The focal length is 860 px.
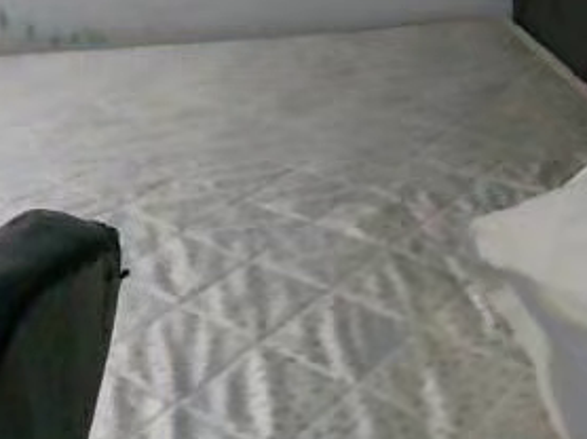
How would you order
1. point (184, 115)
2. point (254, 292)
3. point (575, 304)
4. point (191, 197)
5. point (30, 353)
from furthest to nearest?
point (184, 115) > point (191, 197) > point (254, 292) > point (575, 304) > point (30, 353)

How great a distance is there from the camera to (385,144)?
1040mm

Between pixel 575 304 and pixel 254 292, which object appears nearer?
pixel 575 304

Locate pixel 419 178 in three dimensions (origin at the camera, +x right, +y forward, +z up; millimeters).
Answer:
(142, 964, 47)

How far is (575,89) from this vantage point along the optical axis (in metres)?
1.142

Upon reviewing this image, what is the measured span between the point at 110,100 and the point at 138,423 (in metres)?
0.639

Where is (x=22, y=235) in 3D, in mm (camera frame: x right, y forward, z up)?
(-27, 86, -1)

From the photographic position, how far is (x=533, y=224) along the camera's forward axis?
67.6cm

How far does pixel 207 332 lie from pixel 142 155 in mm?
358

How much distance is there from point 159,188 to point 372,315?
0.328 metres

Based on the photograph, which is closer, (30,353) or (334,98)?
(30,353)

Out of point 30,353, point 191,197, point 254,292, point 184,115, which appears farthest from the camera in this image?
point 184,115

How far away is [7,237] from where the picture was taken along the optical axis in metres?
0.087

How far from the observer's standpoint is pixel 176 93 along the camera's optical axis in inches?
47.55

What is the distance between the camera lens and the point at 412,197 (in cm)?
92.9

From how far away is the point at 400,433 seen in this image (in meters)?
0.639

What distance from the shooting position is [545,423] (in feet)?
2.110

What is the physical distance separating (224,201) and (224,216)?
31 mm

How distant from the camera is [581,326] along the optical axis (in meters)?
0.564

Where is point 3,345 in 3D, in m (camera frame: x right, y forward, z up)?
(-0.023, 0.071, -0.010)

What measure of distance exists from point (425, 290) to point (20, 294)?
28.70 inches

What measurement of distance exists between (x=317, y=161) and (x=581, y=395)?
1.691 ft

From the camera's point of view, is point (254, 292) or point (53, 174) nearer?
point (254, 292)
